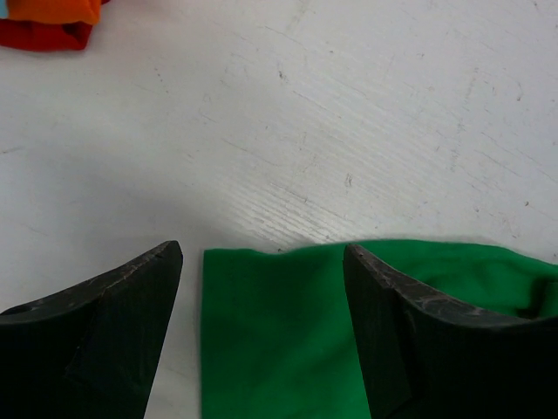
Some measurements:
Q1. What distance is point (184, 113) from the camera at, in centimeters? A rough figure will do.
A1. 17 cm

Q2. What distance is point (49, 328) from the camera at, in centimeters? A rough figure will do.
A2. 6 cm

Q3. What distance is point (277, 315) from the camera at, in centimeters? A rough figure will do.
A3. 17 cm

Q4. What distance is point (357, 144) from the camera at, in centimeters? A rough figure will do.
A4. 18 cm

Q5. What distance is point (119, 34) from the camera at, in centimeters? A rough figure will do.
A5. 16 cm

